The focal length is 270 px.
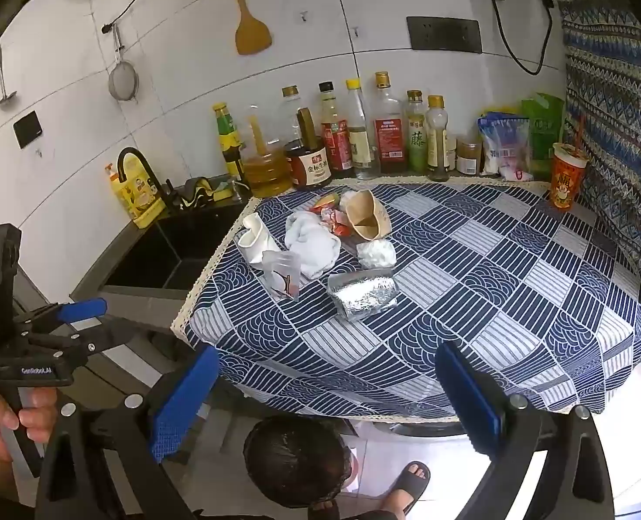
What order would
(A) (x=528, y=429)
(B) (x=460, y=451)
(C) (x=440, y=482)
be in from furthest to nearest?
(B) (x=460, y=451), (C) (x=440, y=482), (A) (x=528, y=429)

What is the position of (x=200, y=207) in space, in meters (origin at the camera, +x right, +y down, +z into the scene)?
(-0.357, -0.159, 0.736)

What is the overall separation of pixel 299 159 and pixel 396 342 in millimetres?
454

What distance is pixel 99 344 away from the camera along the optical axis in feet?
0.445

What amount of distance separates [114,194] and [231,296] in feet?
2.174

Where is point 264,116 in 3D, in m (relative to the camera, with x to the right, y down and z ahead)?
(-0.131, -0.336, 0.550)

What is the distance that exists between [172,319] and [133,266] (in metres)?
0.437

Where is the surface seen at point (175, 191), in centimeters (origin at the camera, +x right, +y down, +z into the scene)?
(-49.2, -23.7, 79.4)

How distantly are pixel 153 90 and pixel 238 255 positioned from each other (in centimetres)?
64.7

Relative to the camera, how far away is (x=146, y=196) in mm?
751

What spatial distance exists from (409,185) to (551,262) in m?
0.349

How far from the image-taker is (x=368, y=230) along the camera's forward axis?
1.301ft

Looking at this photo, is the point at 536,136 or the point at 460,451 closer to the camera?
the point at 536,136

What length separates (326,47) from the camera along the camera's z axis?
18.94 inches

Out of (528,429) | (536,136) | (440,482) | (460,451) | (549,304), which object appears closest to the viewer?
(528,429)

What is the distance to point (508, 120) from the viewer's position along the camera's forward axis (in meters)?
0.445

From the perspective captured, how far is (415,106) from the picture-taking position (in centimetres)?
50.5

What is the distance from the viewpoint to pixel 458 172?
57.4 cm

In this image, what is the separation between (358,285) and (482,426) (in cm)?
25.0

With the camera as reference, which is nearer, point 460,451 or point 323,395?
point 323,395

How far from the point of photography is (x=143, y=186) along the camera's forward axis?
734 millimetres

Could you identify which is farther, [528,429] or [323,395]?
[323,395]

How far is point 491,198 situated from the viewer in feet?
1.552
